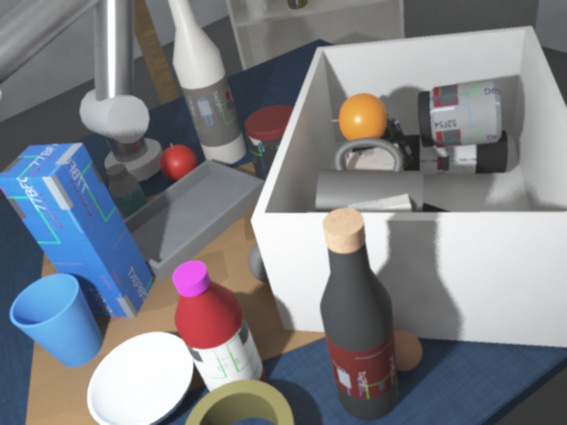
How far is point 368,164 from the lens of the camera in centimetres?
58.7

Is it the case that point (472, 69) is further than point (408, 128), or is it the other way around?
point (408, 128)

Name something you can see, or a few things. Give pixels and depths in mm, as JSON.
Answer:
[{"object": "ball", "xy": [407, 351], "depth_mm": 485}, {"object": "cup", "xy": [66, 328], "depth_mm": 542}]

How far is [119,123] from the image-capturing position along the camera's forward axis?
81.4 centimetres

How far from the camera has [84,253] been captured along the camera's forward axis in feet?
1.85

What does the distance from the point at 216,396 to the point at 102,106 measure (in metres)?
0.54

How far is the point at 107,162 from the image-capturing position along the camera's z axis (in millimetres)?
890

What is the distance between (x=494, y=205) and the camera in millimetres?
661

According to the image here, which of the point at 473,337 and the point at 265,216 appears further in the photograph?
the point at 473,337

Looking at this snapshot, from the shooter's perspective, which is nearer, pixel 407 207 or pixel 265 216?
pixel 265 216

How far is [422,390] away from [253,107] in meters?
0.69

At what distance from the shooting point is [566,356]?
0.49 m

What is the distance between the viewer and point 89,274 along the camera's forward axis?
58.9 cm

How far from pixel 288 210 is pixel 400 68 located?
33.2cm

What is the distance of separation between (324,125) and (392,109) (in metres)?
0.12

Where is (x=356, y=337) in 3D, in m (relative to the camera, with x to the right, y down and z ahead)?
(0.058, 0.100, 0.392)

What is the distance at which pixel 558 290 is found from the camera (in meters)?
0.45

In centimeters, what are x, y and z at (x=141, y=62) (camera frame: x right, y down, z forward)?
(-112.3, -118.6, 389.4)
